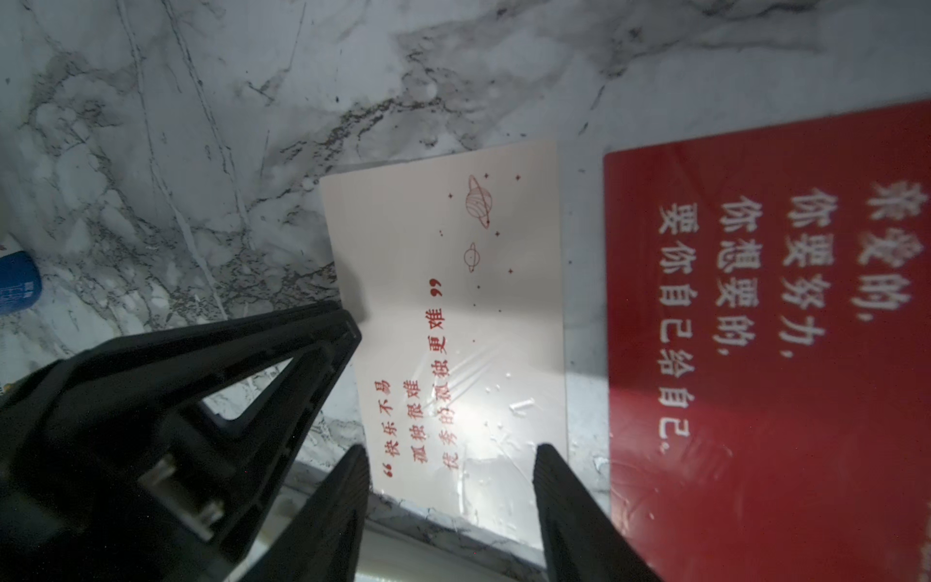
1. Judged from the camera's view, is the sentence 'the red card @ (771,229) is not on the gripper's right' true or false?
false
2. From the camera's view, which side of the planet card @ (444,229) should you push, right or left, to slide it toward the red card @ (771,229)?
left
